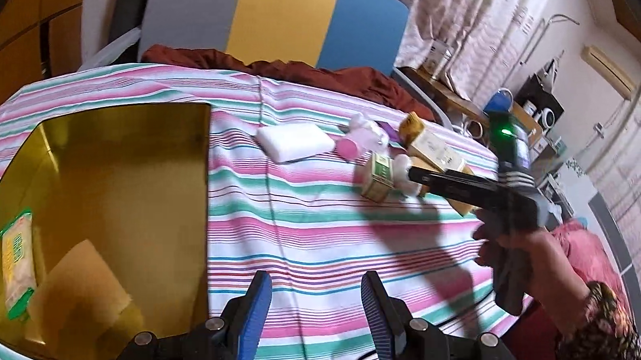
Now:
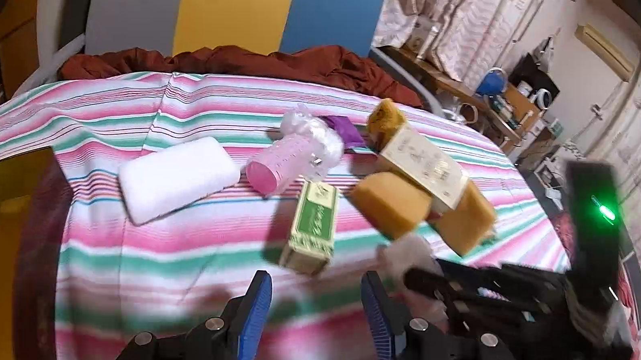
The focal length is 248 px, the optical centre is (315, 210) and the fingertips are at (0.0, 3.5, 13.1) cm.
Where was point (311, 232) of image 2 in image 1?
[381, 175]
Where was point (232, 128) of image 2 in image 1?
[316, 121]
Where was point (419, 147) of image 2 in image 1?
[434, 142]
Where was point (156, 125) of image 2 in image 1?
[264, 110]
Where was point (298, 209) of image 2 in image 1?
[373, 165]
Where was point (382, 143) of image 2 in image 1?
[408, 142]
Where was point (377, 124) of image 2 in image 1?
[406, 129]
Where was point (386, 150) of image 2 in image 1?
[413, 143]
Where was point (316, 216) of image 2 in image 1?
[382, 169]
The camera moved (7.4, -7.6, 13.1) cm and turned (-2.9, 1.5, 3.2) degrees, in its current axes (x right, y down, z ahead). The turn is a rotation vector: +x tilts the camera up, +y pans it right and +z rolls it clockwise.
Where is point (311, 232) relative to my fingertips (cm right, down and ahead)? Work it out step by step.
In image 1: (381, 175)
Lens distortion: small
Without the rotation = (381, 175) rotated by (2.9, -1.5, -3.2) degrees = (372, 159)
Shift in y = 159 - 232 = -73 px
Pixels from centre = 159 - 210 = -51 px
Depth = (focal length * move down - pixels from centre * move ahead) / shift = (248 * (-7.6) - (-51) * 13.1) / (-73) = (-1884.8 - (-668.1)) / (-73) = -1216.7 / (-73) = 16.7 cm
Right of the camera = (x - centre x) * depth / focal length = (311 - 315) * 16.7 / 248 = -0.3 cm
Down from the camera = (y - centre y) * depth / focal length = (232 - 210) * 16.7 / 248 = 1.5 cm
From the fingertips = (right, down, depth) - fingertips = (-0.3, 1.5, 16.7) - (0.0, 3.5, 13.1) = (-0.3, -2.0, 3.6) cm
If I closed now, would that point be between the fingertips? no
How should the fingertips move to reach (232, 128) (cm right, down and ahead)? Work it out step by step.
In image 1: (316, 121)
Lens distortion: too large to triangulate
Estimated depth ~ 25.1 cm
Right of the camera ~ -9.1 cm
Down from the camera ~ -8.9 cm
From the fingertips = (right, down, depth) - fingertips = (-9.1, -8.9, 25.1) - (0.0, 3.5, 13.1) = (-9.1, -12.4, 12.0) cm
If I closed now, would that point be between the fingertips? no
